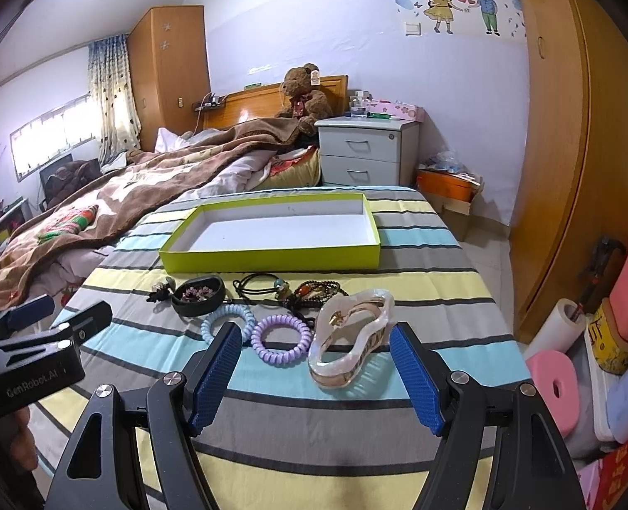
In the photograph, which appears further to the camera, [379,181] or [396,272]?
[379,181]

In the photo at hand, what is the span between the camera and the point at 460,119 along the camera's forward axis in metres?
1.082

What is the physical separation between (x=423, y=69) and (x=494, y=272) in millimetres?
1136

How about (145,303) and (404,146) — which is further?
(404,146)

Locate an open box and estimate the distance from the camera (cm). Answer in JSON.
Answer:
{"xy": [270, 258], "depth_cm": 28.3}

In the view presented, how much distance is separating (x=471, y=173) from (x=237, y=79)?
1.926 metres

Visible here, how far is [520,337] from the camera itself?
655 millimetres

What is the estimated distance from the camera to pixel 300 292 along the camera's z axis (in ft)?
0.819

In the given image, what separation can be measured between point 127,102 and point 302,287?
2.984m

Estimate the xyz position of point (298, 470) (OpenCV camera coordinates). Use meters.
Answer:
(-0.010, 0.139, 0.121)

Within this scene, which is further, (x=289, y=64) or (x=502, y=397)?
(x=289, y=64)

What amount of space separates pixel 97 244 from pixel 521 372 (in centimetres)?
86.1

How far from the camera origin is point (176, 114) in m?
1.797

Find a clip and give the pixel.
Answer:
(351,341)

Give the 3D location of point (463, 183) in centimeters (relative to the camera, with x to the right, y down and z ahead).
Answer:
(73.3, -35.8, 107.0)

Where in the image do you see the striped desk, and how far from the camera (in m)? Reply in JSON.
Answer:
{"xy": [420, 314], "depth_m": 0.226}

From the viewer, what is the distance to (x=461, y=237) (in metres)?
1.196

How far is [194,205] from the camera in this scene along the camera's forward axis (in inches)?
19.91

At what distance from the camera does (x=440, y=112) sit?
3.696 feet

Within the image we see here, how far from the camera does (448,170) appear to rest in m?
1.162
